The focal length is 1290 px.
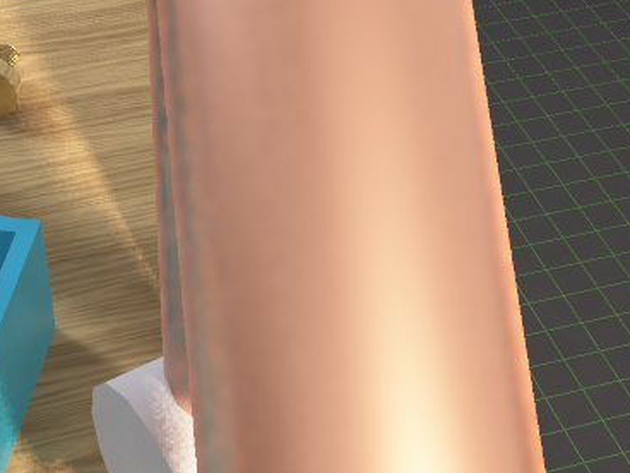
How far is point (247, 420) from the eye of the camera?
0.208m

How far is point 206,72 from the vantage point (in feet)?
0.742

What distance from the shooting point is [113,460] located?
1.430 ft

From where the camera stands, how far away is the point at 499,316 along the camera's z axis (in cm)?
21.7
